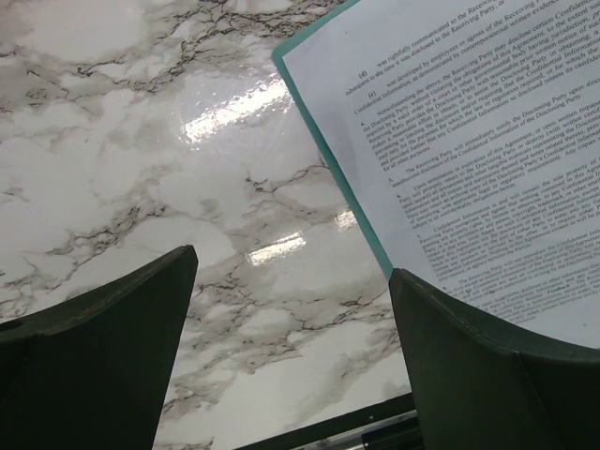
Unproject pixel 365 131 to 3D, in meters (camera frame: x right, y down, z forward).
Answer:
(0.042, -0.066, 0.246)

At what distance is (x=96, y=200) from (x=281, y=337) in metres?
0.174

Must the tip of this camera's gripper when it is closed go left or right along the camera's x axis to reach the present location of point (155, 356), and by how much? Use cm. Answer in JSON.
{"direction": "left", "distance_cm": 4.0}

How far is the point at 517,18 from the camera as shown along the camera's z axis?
0.225m

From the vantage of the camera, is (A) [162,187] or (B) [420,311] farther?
(A) [162,187]

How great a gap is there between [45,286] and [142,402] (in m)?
0.236

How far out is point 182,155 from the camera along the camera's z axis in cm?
25.3

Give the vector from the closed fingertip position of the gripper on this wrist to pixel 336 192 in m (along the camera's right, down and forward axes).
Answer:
(0.030, -0.045, 0.111)

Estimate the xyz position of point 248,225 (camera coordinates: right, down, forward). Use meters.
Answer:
(-0.039, -0.003, 0.268)

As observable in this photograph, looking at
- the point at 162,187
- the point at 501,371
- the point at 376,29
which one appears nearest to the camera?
the point at 501,371

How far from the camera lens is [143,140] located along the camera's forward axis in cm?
24.9

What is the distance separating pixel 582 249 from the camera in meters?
0.271

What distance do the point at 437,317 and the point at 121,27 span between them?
0.249 meters

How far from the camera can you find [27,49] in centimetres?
23.2

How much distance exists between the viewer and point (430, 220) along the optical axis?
0.265 metres

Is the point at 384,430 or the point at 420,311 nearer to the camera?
the point at 420,311

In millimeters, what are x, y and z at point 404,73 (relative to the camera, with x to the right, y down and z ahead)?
(66, -100, 235)

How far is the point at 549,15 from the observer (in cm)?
22.4

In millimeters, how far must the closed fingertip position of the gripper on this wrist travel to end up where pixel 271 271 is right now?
132

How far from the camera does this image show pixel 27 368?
0.062m

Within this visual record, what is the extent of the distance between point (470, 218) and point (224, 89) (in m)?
0.194

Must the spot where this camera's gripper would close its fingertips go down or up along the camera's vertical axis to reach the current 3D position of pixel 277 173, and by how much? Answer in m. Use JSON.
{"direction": "up", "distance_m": 0.058}

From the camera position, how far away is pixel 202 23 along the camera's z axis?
228 mm

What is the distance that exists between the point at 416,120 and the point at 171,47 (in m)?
0.166

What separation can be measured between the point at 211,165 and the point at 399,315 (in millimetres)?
173

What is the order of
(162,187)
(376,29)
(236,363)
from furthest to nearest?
1. (236,363)
2. (162,187)
3. (376,29)

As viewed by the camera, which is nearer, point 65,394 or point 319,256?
point 65,394
